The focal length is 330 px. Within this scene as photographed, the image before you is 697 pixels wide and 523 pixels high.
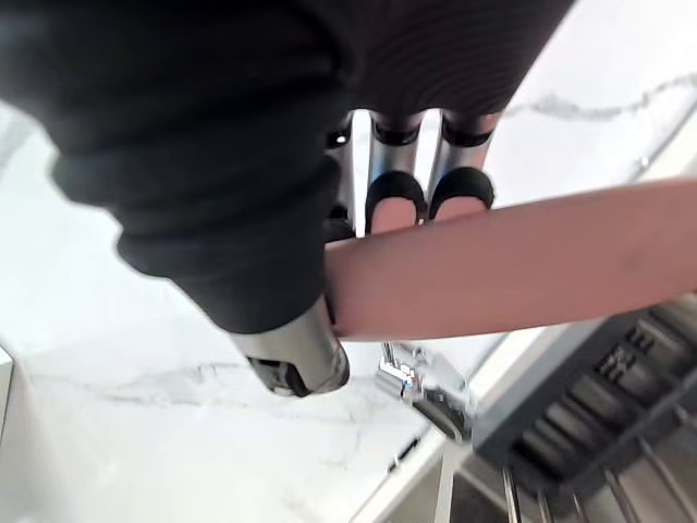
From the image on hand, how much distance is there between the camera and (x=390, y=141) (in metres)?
0.114

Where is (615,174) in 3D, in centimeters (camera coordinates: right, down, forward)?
(30.0, -10.8, 35.1)

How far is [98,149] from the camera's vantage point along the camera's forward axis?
0.047 meters

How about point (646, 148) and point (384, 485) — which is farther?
point (384, 485)

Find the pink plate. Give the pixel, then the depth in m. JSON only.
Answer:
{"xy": [512, 268], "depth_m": 0.102}

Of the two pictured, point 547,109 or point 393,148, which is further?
point 547,109

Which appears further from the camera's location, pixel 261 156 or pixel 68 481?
pixel 68 481

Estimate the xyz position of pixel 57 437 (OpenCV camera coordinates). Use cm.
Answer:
(-52.8, 30.6, 60.5)

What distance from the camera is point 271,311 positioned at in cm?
8.2

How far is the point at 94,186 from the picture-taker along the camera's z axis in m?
0.052

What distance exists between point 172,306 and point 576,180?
0.556 m

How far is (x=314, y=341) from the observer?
0.100 meters

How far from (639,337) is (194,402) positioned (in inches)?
22.86

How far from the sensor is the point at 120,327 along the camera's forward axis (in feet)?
1.690

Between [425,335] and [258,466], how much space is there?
587 mm

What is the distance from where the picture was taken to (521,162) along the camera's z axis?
0.383 metres

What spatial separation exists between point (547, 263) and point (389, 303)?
50mm

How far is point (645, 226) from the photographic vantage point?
0.313 ft
